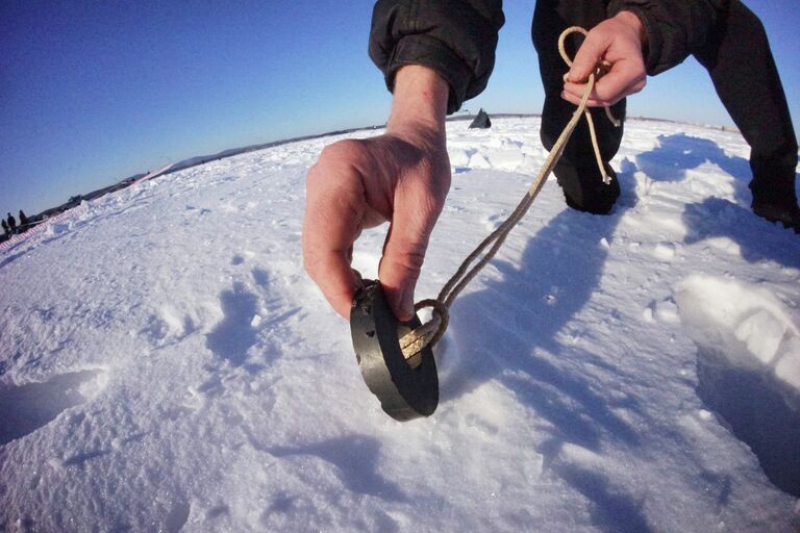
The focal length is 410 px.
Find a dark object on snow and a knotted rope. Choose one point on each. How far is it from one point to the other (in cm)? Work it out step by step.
Dark object on snow: pixel (390, 358), depth ~ 25.1 cm
Knotted rope: pixel (509, 223), depth ~ 32.2 cm
Gap across the image ~ 13.0 cm
Depth gap = 32.2 - 25.1 = 7.1 cm
Straight-line distance = sqrt(gap across the image**2 + depth gap**2) = sqrt(13.0**2 + 7.1**2) = 14.8 cm
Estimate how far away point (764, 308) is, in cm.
40.1
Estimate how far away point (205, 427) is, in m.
0.289
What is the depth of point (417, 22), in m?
0.330
